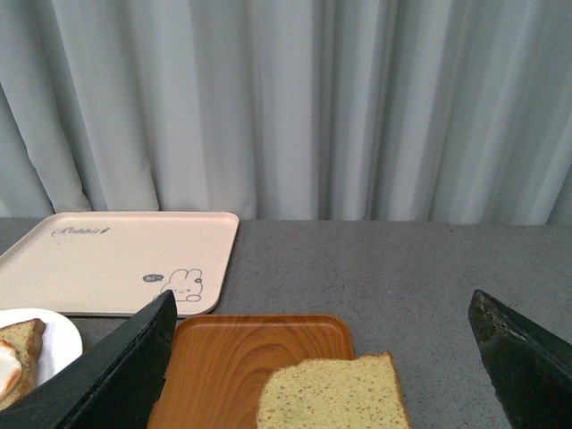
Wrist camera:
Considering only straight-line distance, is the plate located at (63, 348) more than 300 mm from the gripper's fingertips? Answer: yes
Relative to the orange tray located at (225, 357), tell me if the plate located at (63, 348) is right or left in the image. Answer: left
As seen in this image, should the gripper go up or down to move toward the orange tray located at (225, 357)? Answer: down
